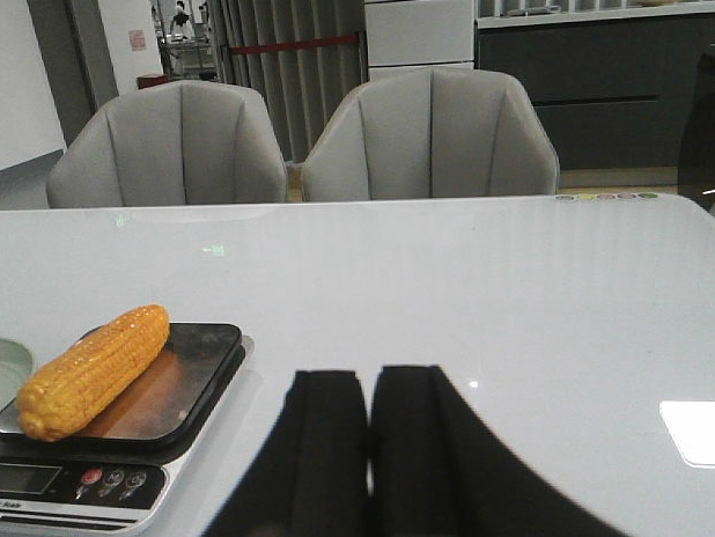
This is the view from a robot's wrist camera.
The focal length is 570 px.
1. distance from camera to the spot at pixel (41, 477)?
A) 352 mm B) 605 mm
A
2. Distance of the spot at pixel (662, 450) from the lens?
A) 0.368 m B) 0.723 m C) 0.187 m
A
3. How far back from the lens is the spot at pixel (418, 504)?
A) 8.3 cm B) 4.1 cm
A
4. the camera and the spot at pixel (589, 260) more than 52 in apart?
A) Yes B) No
B
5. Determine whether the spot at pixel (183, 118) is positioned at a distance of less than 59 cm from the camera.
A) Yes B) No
B
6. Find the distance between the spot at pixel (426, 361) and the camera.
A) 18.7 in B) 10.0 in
A
